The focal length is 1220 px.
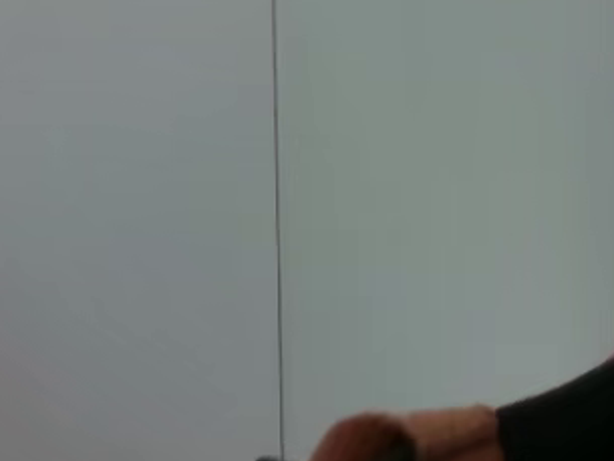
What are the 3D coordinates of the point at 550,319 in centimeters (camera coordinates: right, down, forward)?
(16.2, 5.9, 84.3)

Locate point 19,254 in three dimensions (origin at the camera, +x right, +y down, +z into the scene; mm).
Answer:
(-123, 11, 518)

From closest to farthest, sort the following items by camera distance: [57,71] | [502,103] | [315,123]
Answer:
[57,71] → [315,123] → [502,103]

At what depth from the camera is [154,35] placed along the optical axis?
1.832 feet

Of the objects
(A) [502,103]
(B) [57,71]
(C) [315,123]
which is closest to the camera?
(B) [57,71]

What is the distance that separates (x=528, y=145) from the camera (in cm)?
80.1

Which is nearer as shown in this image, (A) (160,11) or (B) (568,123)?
(A) (160,11)

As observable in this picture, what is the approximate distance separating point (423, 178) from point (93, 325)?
0.250 metres

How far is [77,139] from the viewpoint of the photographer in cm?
53.3

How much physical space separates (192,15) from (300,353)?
196mm

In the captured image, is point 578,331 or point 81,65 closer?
point 81,65

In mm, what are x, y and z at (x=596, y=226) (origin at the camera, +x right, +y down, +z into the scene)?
(201, -4, 873)

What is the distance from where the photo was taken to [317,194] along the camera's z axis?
25.87 inches

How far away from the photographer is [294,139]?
0.639 meters

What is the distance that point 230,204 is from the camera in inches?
23.95

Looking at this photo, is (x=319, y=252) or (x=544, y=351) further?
(x=544, y=351)

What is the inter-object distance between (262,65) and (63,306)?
0.536ft

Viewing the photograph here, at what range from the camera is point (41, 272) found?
1.734 feet

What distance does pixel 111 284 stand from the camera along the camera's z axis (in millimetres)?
558

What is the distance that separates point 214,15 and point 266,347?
175 mm

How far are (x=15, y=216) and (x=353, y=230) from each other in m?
0.225

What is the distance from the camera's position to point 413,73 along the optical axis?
0.706 metres

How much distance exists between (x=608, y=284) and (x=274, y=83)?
0.372m
